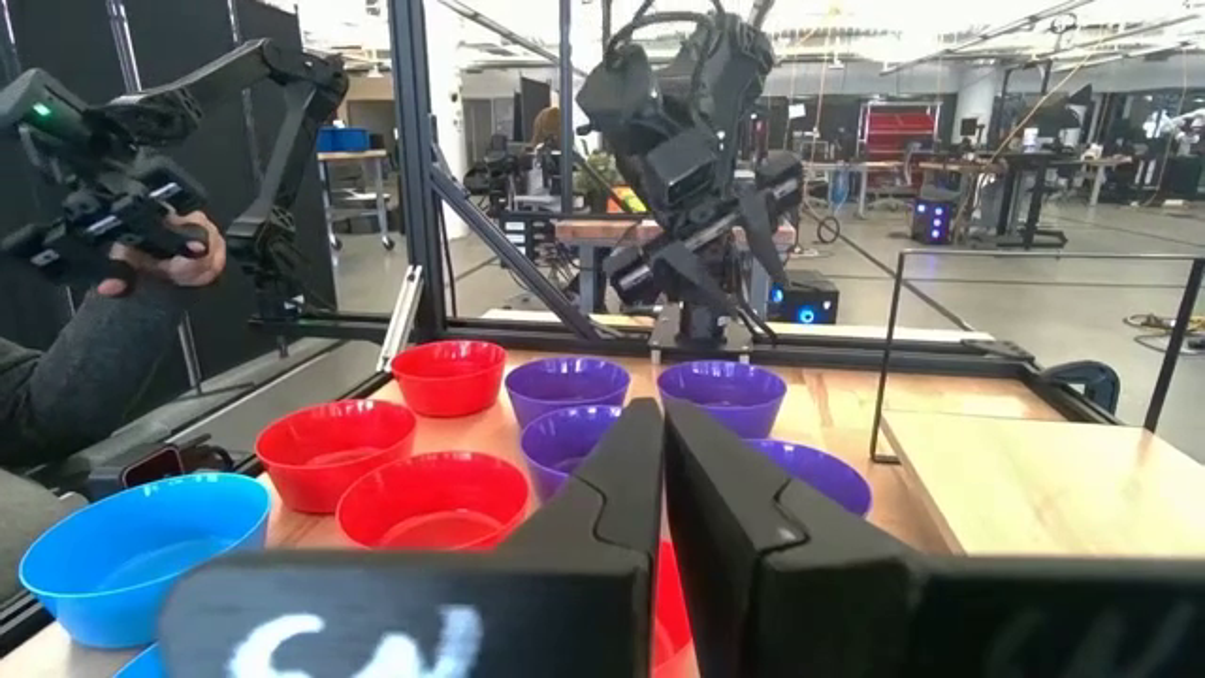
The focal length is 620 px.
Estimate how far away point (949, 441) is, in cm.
53.4
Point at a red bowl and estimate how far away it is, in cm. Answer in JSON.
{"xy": [428, 383], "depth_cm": 70.0}
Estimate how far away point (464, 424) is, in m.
0.702
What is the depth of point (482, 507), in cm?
51.5
